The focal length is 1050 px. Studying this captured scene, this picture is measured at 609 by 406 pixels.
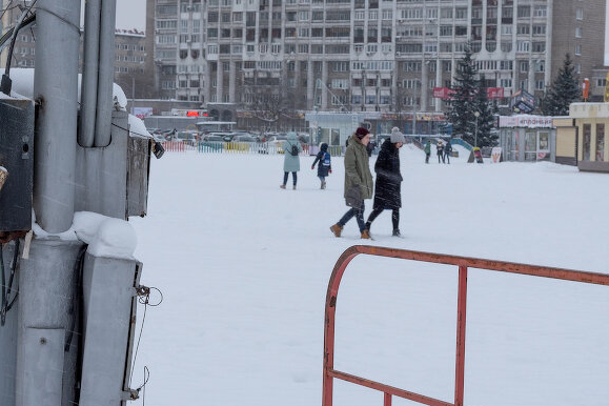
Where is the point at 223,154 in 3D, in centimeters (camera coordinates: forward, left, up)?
(6820, 527, 319)

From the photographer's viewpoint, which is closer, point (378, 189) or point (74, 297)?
point (74, 297)

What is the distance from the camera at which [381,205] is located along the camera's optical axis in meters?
14.9

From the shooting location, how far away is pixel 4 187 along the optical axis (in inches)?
142

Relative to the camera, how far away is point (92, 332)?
376 centimetres

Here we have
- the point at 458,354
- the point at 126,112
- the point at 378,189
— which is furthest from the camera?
the point at 378,189

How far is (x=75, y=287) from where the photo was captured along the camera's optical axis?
151 inches

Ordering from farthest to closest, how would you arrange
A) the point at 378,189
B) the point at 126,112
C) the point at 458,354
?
1. the point at 378,189
2. the point at 126,112
3. the point at 458,354

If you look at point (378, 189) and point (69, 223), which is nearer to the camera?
point (69, 223)

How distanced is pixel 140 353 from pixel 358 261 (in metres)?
6.03

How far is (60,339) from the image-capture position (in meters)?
3.81

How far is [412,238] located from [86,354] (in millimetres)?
11974

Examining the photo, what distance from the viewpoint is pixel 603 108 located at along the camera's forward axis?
175 ft

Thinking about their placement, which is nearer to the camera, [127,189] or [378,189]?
[127,189]

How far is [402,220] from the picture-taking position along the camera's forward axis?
62.6 feet

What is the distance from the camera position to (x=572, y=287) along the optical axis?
10.8 m

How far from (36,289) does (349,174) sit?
11591mm

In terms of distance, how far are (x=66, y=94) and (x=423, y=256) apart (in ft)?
4.65

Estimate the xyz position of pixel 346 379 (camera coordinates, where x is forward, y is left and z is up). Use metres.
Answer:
(3.59, -0.14, -0.60)

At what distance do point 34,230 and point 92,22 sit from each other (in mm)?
792

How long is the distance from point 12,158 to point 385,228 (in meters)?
13.6

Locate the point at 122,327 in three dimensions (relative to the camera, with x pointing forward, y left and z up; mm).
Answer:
(3803, 659, -451)

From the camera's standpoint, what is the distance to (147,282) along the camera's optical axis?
423 inches
